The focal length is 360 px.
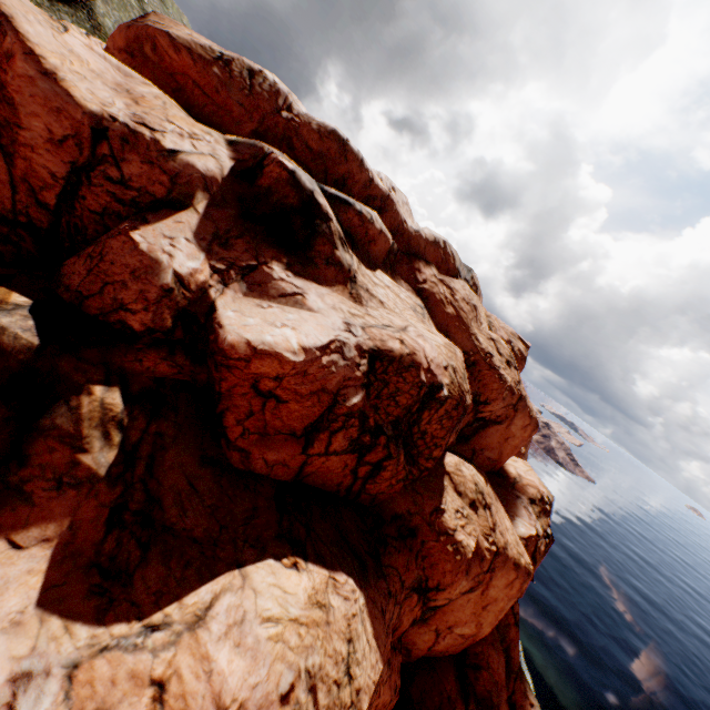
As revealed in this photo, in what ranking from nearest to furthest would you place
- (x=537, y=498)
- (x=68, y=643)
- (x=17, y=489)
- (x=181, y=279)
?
(x=68, y=643), (x=17, y=489), (x=181, y=279), (x=537, y=498)

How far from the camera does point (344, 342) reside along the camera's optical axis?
55.8 feet

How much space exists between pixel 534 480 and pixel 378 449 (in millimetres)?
31512

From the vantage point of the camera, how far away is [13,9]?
45.9 ft

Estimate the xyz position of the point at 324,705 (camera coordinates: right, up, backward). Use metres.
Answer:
(-0.92, -10.57, -10.72)

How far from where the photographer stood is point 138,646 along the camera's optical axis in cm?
944

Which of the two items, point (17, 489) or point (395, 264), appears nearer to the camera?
point (17, 489)

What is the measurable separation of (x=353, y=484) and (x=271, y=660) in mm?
8679

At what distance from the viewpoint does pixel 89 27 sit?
1741 inches

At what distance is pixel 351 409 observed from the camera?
1628 centimetres

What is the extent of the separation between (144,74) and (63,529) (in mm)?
26993

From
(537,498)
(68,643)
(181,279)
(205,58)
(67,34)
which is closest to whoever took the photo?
(68,643)

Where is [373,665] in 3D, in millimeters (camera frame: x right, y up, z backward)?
(691, -11703, -13398)

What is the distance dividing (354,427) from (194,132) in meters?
18.0

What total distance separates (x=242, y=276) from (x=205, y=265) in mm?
1793

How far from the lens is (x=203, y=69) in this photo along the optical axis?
2242cm

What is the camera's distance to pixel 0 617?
8.98m

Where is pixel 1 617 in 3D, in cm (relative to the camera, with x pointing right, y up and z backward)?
(-895, -665, -899)

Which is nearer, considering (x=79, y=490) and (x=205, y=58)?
(x=79, y=490)

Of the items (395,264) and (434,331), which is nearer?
(434,331)

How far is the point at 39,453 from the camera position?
36.6 feet

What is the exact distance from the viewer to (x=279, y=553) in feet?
43.8

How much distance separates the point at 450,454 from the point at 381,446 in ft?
37.0
